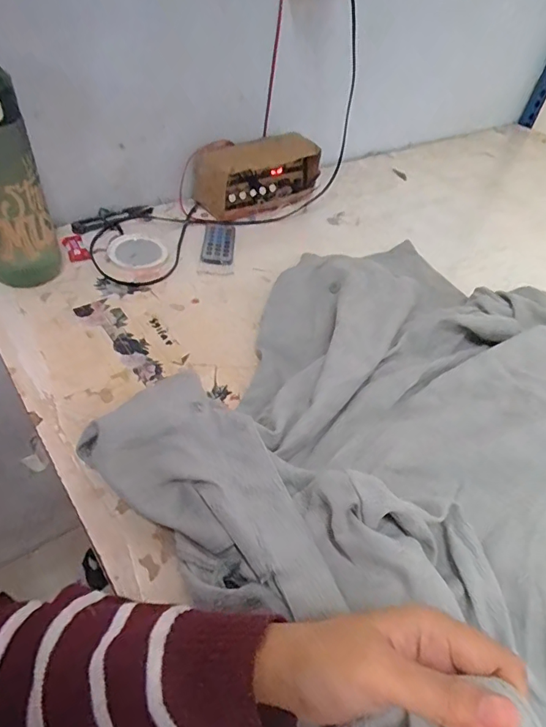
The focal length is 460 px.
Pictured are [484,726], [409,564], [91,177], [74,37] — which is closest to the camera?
[484,726]

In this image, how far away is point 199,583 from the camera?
0.304m

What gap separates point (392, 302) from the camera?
1.650 feet

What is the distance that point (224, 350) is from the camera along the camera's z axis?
1.615 feet

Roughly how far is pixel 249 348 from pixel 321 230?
0.909 ft

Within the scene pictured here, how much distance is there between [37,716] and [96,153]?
1.925 ft

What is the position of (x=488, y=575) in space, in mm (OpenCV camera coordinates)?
(145, 143, 314)

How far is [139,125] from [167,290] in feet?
0.746

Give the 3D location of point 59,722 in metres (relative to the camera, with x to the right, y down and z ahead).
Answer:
(-0.116, 0.195, 0.251)

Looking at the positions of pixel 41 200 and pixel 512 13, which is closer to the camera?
pixel 41 200

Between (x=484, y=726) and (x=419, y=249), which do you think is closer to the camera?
(x=484, y=726)

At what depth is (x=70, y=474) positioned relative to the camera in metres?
0.377

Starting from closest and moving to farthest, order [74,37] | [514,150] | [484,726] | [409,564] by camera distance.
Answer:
[484,726], [409,564], [74,37], [514,150]

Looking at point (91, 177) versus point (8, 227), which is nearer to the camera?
point (8, 227)

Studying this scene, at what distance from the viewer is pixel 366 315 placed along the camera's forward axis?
466 mm

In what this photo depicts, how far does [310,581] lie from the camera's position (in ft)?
0.949

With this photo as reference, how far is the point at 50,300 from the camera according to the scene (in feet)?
1.676

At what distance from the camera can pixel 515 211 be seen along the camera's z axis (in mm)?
789

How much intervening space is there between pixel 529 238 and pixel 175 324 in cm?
57.9

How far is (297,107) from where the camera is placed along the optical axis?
706 mm

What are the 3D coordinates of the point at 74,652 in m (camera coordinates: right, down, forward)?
(-0.111, 0.162, 0.260)

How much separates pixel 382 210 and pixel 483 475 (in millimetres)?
510

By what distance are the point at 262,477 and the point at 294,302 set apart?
0.232 m
